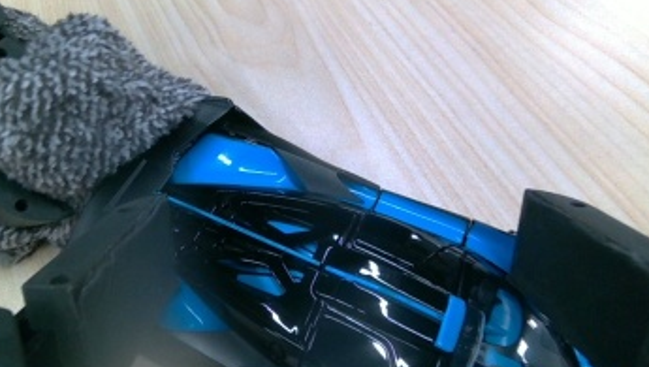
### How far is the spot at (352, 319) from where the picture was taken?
85 mm

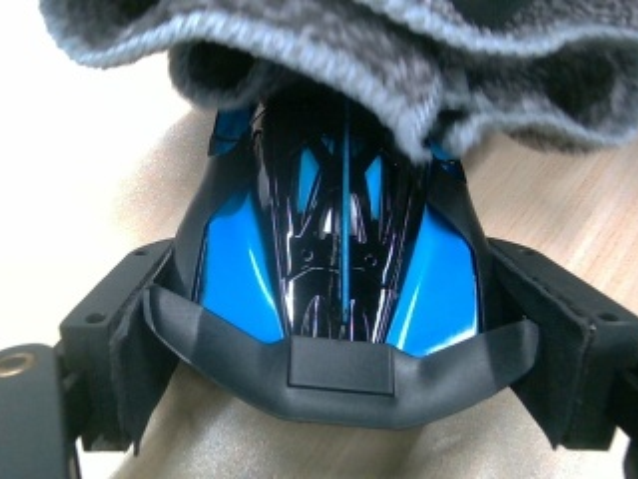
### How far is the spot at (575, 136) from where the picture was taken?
93 mm

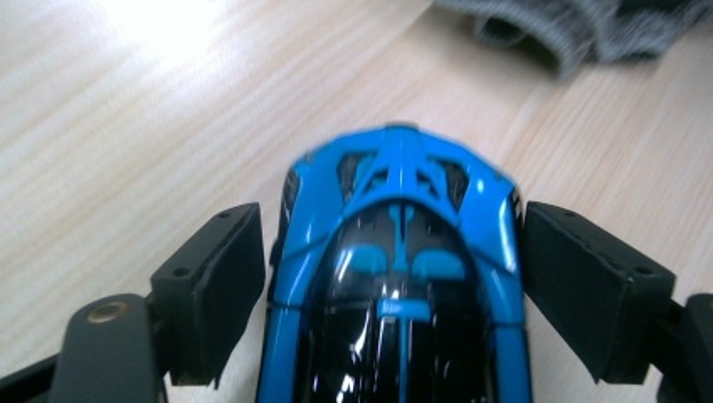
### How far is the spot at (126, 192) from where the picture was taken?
127 mm

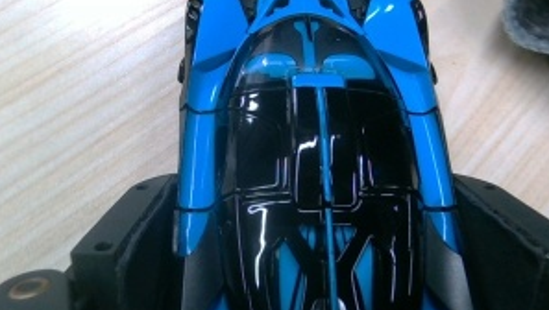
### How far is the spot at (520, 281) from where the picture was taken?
62 mm

